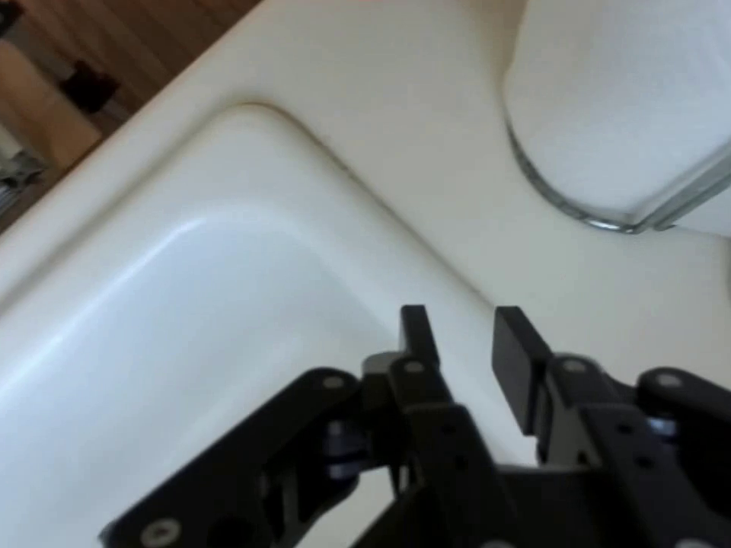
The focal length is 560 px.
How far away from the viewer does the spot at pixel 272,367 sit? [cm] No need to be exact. approximately 46 centimetres
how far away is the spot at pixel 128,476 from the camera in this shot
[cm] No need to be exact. approximately 46 centimetres
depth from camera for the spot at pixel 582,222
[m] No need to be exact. approximately 0.30 metres
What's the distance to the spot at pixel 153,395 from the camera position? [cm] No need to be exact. approximately 41 centimetres
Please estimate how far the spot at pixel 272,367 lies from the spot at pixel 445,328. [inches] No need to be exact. approximately 8 inches
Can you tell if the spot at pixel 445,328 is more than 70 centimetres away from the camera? nope
